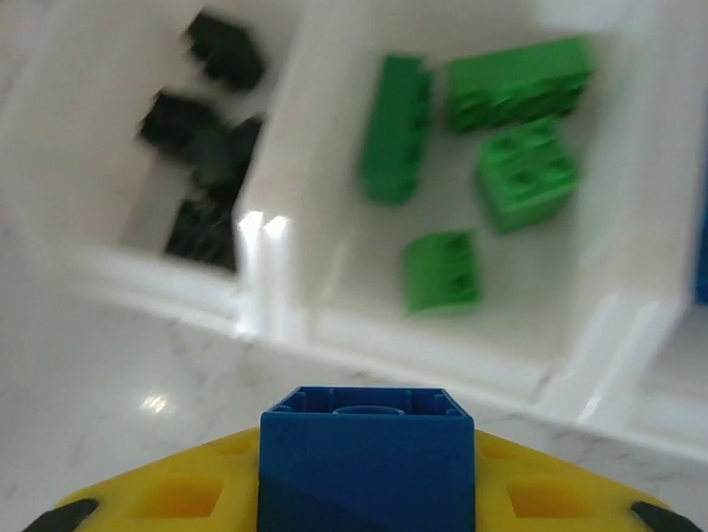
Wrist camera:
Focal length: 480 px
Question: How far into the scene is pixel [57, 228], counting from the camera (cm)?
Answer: 21.7 cm

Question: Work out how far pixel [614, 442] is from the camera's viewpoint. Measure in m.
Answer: 0.198 m

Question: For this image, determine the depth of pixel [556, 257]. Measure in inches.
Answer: 8.6 in

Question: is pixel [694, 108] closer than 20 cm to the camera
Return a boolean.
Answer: true

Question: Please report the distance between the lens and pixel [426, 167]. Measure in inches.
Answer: 9.5 in

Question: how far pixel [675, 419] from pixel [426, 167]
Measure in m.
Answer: 0.150 m

